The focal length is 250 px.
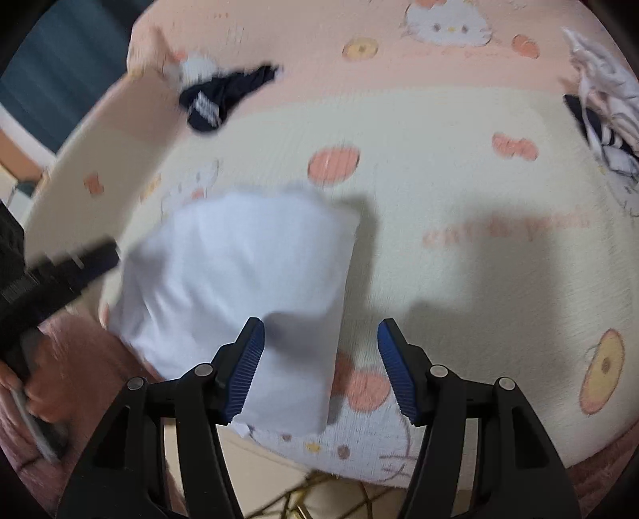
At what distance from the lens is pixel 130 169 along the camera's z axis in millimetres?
352

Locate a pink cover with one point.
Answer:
[80,359]

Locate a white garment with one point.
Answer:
[248,280]

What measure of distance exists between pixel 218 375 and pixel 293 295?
0.228 feet

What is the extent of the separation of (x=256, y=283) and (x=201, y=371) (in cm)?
7.7

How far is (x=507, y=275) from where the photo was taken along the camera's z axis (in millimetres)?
123

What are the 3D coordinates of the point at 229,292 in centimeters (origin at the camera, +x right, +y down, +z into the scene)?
(-5.7, 1.8, 14.9)

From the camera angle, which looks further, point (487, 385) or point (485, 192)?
point (485, 192)

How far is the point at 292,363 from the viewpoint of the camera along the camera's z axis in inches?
5.09

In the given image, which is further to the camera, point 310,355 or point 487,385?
point 310,355

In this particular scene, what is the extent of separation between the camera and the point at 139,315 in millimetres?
164

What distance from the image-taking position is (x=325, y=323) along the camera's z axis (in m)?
0.131

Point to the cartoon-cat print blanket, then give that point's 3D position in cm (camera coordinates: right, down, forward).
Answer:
(459, 168), at (10.6, -7.3, 15.4)

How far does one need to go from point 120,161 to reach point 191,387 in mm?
501

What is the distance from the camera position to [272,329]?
133mm

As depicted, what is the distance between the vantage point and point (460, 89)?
16.4cm

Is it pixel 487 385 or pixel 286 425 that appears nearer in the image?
pixel 487 385

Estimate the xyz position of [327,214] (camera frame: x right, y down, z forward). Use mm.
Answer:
(5, -29, 142)

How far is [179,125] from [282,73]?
271mm

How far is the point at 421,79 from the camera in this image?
18.8 cm
